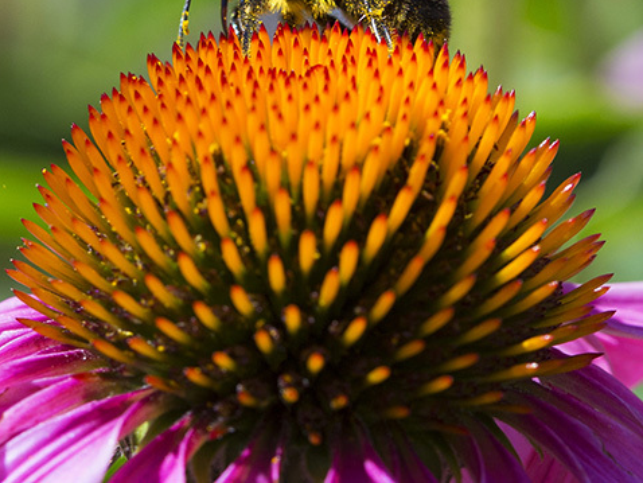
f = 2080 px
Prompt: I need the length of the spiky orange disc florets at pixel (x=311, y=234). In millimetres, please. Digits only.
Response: 30

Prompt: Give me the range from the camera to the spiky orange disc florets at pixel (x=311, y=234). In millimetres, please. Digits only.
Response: 106

